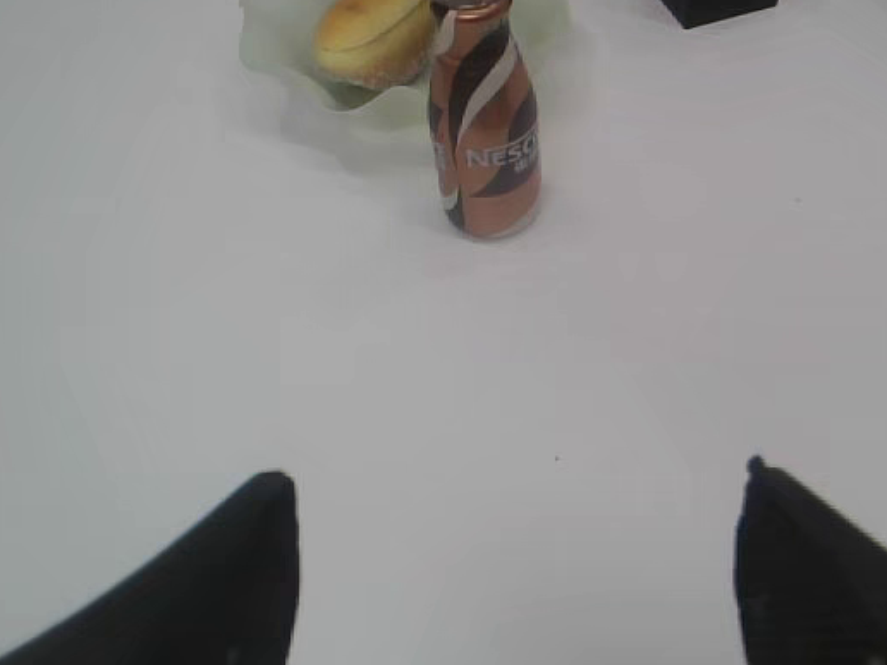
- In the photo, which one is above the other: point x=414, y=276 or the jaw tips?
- In the photo, point x=414, y=276 is above the jaw tips.
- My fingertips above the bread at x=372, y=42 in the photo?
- No.
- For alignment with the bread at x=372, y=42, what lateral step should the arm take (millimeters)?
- It comes to 84 mm to the left.
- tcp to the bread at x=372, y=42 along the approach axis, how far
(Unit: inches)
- Roughly 17.3 in.
